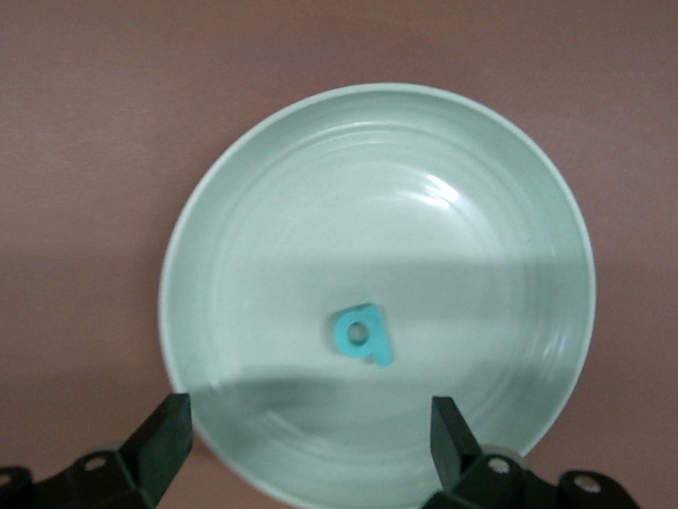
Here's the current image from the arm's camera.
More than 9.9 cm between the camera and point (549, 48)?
yes

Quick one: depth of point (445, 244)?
20 cm

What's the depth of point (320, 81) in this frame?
19 cm

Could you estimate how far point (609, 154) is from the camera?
21 cm

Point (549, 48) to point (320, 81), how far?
12 cm

